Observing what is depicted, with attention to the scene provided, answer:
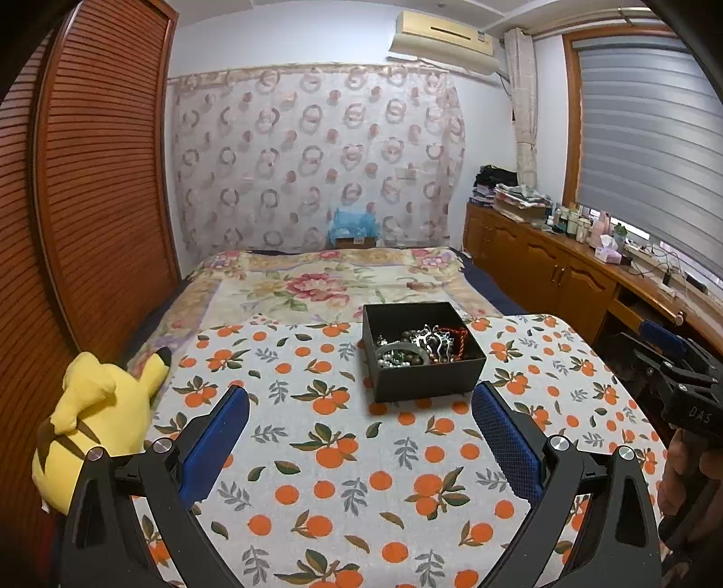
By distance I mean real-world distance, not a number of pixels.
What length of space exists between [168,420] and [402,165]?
2.177 meters

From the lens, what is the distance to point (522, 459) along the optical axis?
0.065 meters

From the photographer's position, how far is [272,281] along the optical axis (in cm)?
123.5

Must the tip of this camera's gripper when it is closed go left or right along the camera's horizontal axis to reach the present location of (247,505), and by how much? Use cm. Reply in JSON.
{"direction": "left", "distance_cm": 10.2}

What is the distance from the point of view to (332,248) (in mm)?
2067

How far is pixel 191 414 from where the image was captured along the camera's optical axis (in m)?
0.267

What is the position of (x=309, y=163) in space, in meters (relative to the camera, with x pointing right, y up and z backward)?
(-0.384, 1.072, -1.855)

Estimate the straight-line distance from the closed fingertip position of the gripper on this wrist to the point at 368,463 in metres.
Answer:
0.159

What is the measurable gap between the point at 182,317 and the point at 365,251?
99.4cm

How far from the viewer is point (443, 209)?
2135 millimetres

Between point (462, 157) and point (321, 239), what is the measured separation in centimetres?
136.8

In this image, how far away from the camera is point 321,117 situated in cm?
168.4

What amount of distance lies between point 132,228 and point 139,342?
43.9 centimetres

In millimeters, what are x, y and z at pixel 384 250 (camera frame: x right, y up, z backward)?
(127, 313, -1509)

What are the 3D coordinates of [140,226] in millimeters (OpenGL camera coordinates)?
(-867, 317, -802)

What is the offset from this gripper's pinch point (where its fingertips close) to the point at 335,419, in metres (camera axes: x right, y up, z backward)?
(-0.027, -0.087, -0.154)

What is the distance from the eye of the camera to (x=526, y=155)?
5.438 feet

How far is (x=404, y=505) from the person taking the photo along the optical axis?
0.201 metres

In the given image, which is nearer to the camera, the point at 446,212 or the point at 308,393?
the point at 308,393

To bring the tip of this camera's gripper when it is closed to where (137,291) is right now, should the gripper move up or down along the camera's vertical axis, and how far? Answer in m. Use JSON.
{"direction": "up", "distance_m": 0.098}

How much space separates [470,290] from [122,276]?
143.4 cm

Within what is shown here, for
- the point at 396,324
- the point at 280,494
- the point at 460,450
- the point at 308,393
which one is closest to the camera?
the point at 280,494

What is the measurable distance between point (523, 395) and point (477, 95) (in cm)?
248.5

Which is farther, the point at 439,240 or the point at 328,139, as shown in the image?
the point at 439,240

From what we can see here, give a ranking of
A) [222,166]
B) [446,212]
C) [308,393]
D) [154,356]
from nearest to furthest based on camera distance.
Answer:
[308,393] < [154,356] < [222,166] < [446,212]

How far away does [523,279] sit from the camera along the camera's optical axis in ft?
5.248

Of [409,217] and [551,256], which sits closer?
[551,256]
